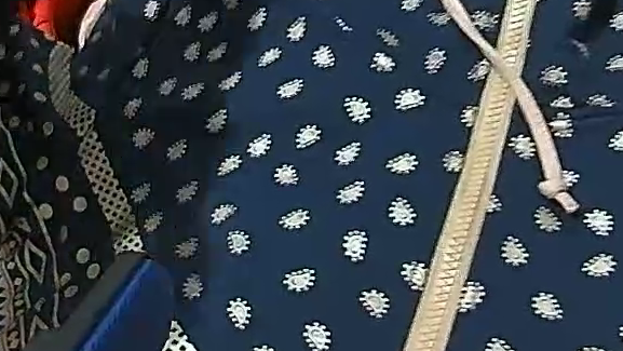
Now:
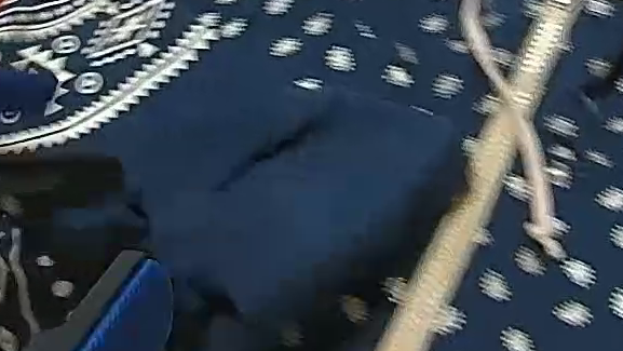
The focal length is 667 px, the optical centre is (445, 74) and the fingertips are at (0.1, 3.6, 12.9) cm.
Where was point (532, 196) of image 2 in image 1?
[539, 153]
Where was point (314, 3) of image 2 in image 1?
[289, 10]
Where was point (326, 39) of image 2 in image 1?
[306, 42]
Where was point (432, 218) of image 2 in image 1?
[442, 196]
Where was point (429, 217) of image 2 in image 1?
[437, 196]
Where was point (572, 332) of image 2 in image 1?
[600, 284]
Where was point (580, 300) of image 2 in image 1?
[605, 251]
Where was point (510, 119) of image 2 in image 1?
[501, 80]
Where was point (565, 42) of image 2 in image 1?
out of view
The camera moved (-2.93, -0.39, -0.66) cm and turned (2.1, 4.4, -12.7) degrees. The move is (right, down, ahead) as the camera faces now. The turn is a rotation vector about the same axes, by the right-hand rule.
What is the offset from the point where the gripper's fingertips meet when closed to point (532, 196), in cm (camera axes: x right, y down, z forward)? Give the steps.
Same point in image 1: (539, 153)
Lens distortion: small
Corrected for the turn = (539, 153) rotated by (-2.1, -4.4, 12.7) degrees = (466, 190)
Parallax in x = 466 - 532 = -66 px
Pixels from centre = 466 - 445 = 21 px
Depth = (focal length * move right - pixels from centre * move ahead) / parallax = (667 * (-2.93) - 21 * (-0.66)) / (-66) = (-1954.31 - (-13.86)) / (-66) = -1940.45 / (-66) = 29.4 cm
Right of the camera = (x - centre x) * depth / focal length = (532 - 445) * 29.4 / 667 = 3.8 cm
Down from the camera = (y - centre y) * depth / focal length = (196 - 74) * 29.4 / 667 = 5.4 cm
Offset = (right, down, depth) - fingertips = (3.8, 5.4, 29.4) - (0.1, 3.6, 12.9) = (3.7, 1.8, 16.5) cm
Between the fingers? no
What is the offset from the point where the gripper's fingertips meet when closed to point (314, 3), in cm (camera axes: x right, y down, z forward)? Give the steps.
Same point in image 1: (289, 10)
Lens distortion: small
Corrected for the turn = (289, 10) rotated by (-2.1, -4.4, 12.7) degrees = (251, -6)
Parallax in x = 251 - 314 = -63 px
Pixels from centre = 251 - 445 = -194 px
Depth = (focal length * move right - pixels from centre * move ahead) / parallax = (667 * (-2.93) - (-194) * (-0.66)) / (-63) = (-1954.31 - 128.04) / (-63) = -2082.35 / (-63) = 33.1 cm
Right of the camera = (x - centre x) * depth / focal length = (314 - 445) * 33.1 / 667 = -6.5 cm
Down from the camera = (y - centre y) * depth / focal length = (3 - 74) * 33.1 / 667 = -3.5 cm
Offset = (right, down, depth) - fingertips = (-6.5, -3.5, 33.1) - (0.1, 3.6, 12.9) = (-6.6, -7.1, 20.2) cm
Between the fingers? no
